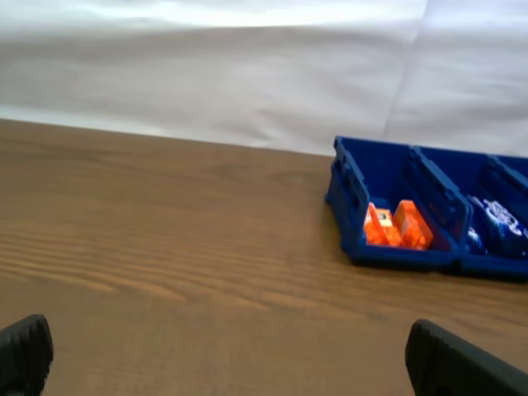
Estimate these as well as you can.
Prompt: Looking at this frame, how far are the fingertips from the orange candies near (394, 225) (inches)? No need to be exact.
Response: Estimated at 15 inches.

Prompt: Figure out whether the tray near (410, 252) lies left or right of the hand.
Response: Should be right.

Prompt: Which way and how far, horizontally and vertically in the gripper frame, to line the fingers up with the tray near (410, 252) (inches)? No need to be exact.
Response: Aligning the claw with the tray near (410, 252) in gripper coordinates takes 7 inches to the right and 5 inches down.

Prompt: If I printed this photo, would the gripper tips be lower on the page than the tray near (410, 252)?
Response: Yes.

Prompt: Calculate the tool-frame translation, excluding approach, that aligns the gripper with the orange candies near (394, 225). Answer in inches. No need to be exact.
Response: The gripper should go 7 inches to the right and 5 inches down.

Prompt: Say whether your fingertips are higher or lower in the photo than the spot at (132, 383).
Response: The fingertips are higher in the photo.

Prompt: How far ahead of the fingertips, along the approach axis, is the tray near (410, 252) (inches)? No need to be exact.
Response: 9 inches ahead.

